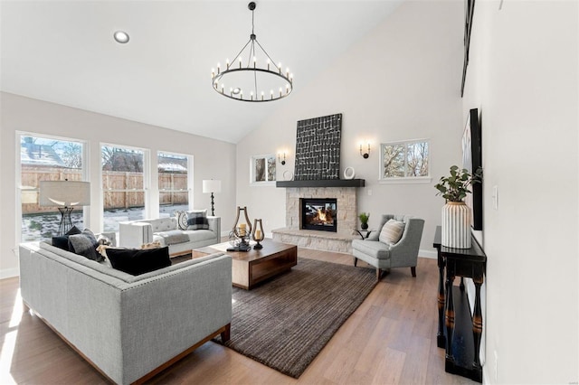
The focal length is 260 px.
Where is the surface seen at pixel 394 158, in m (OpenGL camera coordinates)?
(2.13, 0.69, -5.23)

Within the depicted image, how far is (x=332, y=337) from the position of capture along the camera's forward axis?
2.30 m

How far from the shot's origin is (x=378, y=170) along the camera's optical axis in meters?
5.32

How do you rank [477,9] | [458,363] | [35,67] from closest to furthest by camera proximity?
1. [458,363]
2. [477,9]
3. [35,67]

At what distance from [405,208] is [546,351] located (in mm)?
4587

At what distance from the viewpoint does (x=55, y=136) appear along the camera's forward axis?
14.4ft

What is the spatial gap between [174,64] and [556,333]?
530 centimetres

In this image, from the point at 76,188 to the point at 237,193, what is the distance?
4.57 m

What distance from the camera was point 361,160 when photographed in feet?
18.1

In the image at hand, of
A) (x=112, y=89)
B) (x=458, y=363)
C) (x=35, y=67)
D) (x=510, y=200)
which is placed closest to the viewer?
(x=510, y=200)

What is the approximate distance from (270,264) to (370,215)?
258 centimetres

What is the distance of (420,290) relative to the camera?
10.9 feet

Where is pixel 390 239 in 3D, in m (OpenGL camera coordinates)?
(1.51, -0.70, -3.86)

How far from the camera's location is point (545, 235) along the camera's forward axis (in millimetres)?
745

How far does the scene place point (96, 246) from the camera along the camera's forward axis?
2.78 meters

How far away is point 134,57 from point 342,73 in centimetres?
397

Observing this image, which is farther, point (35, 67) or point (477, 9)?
point (35, 67)

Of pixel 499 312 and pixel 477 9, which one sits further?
pixel 477 9

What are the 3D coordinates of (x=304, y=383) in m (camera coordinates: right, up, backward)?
(0.10, -1.31, -1.77)

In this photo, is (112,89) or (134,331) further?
(112,89)

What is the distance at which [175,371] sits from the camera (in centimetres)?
187

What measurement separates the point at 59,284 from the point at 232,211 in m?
5.61

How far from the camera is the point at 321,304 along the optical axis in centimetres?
295
